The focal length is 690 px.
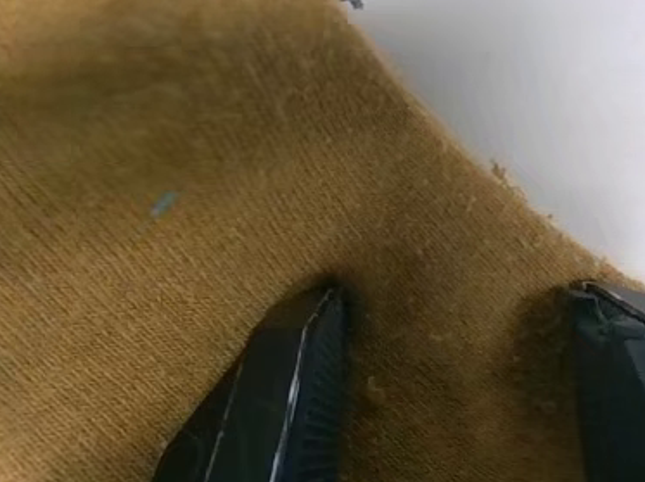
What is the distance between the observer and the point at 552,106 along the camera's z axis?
109 millimetres

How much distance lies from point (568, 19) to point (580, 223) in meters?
0.036

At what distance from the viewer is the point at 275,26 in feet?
0.309

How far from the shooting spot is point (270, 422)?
0.067 meters

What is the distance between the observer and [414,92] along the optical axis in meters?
0.109

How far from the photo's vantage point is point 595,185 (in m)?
0.108

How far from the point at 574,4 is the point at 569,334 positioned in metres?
0.062

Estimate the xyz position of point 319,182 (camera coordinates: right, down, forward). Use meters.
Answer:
(0.000, -0.008, 0.094)

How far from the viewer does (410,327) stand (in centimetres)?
9.4

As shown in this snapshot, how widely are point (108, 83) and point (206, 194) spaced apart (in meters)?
0.019

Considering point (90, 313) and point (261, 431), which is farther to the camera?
point (90, 313)

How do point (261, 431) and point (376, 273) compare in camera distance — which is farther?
point (376, 273)

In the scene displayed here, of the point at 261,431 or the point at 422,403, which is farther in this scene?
the point at 422,403

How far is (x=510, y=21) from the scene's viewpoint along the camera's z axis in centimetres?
11.1

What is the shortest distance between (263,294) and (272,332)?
0.057ft

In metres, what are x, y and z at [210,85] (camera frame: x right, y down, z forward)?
(-0.015, -0.021, 0.093)

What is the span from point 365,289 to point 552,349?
27 millimetres

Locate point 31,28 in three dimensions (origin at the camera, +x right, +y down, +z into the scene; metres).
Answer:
(-0.036, -0.026, 0.089)

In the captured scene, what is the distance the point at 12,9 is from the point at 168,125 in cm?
2.3

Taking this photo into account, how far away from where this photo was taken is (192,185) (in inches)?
3.64

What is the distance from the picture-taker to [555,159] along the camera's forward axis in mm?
108
